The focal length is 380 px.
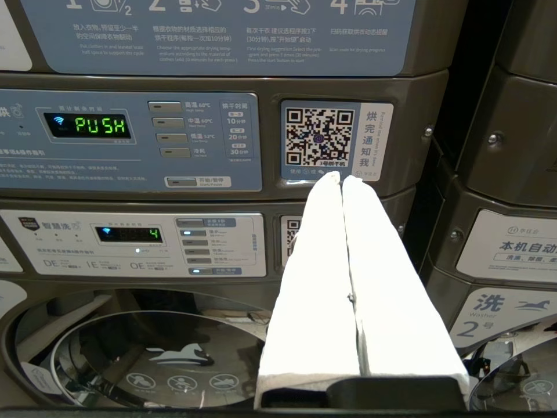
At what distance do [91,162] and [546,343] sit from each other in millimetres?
688

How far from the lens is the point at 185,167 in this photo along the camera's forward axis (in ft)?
1.211

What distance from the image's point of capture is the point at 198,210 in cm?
40.4

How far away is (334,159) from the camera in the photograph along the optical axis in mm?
368

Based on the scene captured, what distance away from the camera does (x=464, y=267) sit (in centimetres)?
46.5

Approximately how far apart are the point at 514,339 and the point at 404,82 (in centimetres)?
47.8

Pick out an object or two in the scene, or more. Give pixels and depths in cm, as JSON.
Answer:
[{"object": "QR sticker", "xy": [320, 136], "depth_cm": 35.1}]

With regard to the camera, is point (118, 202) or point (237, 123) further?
point (118, 202)

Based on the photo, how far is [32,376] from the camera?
27.85 inches

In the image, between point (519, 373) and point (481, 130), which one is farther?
point (519, 373)

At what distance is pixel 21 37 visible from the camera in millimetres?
299

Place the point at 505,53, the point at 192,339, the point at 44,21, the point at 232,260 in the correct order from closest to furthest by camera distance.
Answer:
the point at 44,21, the point at 505,53, the point at 232,260, the point at 192,339

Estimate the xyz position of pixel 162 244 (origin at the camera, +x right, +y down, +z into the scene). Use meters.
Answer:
(-0.130, 0.040, 0.437)

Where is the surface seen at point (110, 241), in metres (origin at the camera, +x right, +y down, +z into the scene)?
(-0.187, 0.037, 0.438)

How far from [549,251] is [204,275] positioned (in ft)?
1.366

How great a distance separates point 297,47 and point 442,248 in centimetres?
31.4

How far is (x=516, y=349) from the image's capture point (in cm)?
57.6

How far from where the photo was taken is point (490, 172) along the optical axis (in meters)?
0.380
